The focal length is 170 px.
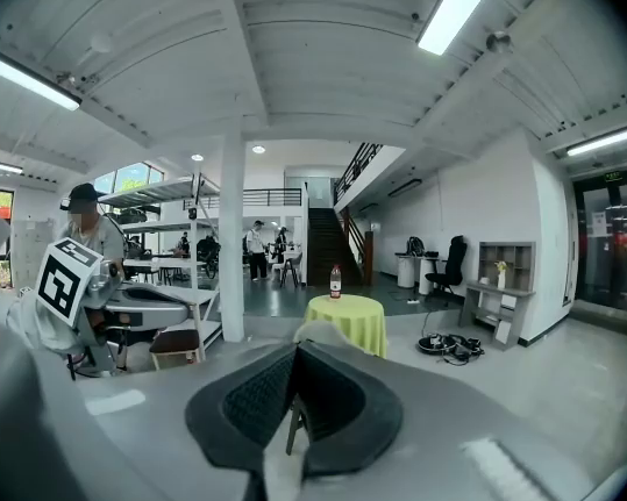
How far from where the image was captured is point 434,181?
10.792 feet

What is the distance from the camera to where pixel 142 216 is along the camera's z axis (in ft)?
5.649

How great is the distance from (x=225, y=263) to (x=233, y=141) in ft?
4.998

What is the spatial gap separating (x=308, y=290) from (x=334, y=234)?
2728mm

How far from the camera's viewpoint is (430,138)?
2083 mm

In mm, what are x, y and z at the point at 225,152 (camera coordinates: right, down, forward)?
(-1074, -1224, 1867)

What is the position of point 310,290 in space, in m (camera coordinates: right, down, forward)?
(-0.067, 0.811, 3.537)

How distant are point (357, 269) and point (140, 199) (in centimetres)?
456.2

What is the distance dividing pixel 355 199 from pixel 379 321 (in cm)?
434.6

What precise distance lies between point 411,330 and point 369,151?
12.989 feet

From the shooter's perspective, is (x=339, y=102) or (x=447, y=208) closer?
(x=339, y=102)

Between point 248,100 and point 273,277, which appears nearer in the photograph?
point 248,100

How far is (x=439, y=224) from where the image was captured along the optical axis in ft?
10.606

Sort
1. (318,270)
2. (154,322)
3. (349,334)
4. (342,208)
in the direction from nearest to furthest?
(154,322) < (349,334) < (318,270) < (342,208)

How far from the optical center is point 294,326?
2124 millimetres

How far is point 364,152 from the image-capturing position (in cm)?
431.8

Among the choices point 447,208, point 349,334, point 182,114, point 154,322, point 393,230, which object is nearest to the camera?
point 154,322

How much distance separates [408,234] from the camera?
433.5 centimetres

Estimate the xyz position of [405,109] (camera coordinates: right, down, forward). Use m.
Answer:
(1.155, -1.731, 1.727)

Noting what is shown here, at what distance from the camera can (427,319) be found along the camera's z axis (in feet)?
7.265

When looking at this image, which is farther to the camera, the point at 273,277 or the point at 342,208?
the point at 342,208

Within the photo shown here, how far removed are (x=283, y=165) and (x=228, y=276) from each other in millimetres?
6672

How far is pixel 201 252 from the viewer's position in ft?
5.298
